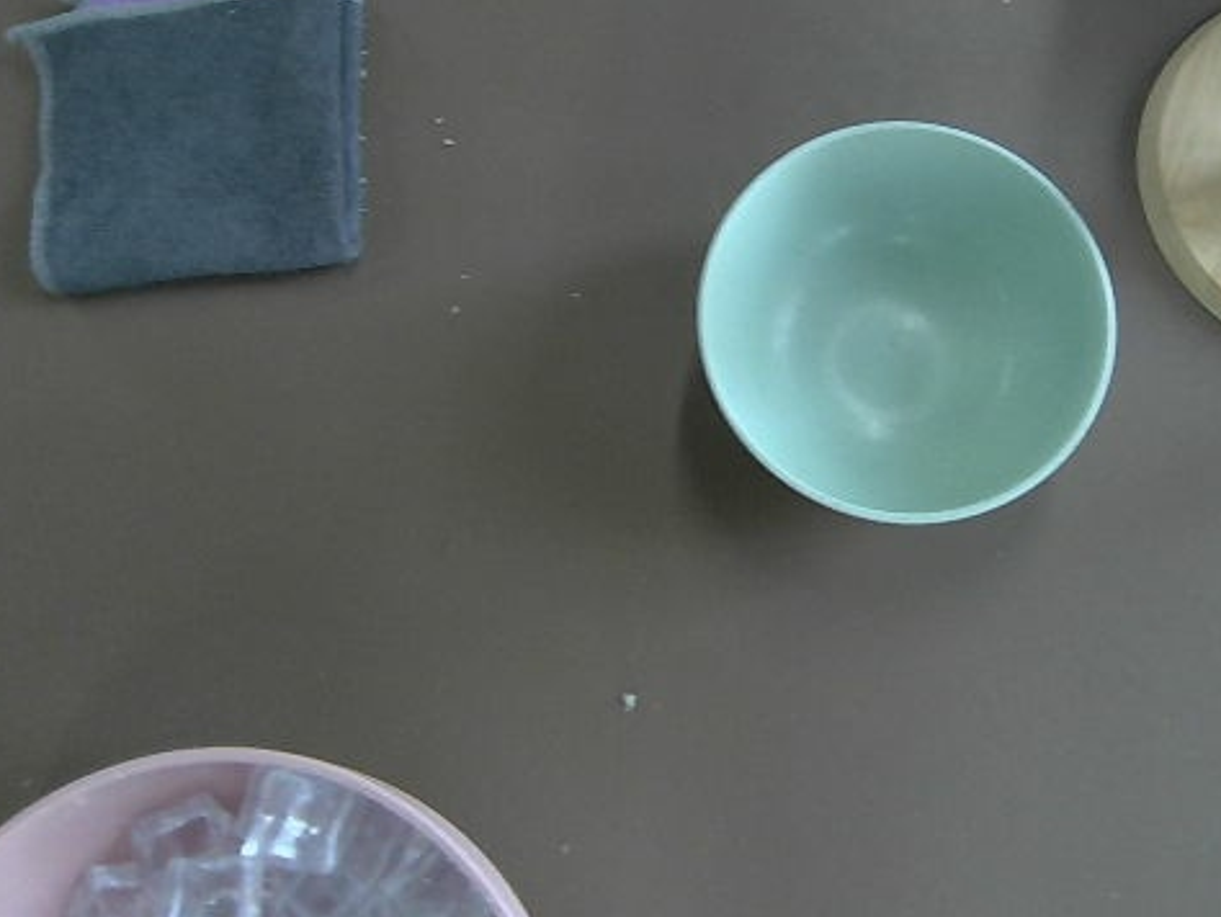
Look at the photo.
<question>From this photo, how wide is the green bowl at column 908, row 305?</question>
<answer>approximately 13 cm</answer>
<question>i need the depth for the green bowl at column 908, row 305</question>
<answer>approximately 43 cm</answer>
